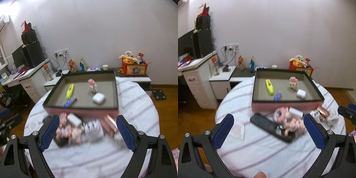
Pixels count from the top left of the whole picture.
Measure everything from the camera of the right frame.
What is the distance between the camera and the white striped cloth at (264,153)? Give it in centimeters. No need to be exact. around 18 cm
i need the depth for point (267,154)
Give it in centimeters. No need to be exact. around 17 cm
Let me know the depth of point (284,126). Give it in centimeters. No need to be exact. around 22 cm
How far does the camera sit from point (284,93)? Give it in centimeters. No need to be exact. around 37 cm
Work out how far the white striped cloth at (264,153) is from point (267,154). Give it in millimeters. around 7 mm
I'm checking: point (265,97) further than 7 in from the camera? yep
